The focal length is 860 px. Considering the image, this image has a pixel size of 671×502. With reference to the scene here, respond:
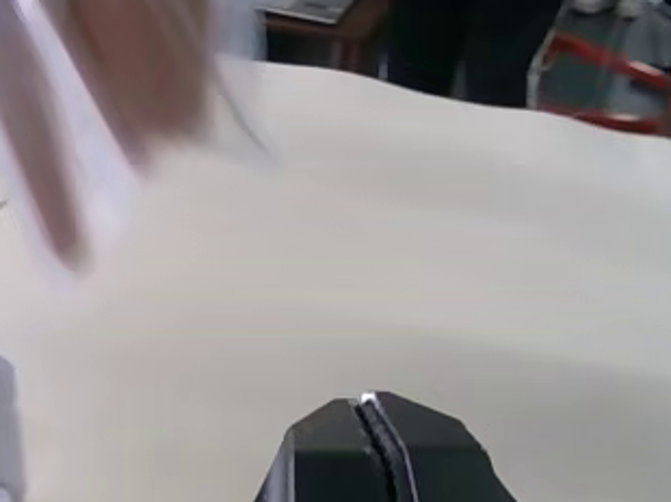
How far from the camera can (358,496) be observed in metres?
0.070

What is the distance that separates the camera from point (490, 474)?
0.245 feet

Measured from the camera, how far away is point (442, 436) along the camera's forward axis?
0.079m

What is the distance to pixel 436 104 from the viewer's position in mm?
630
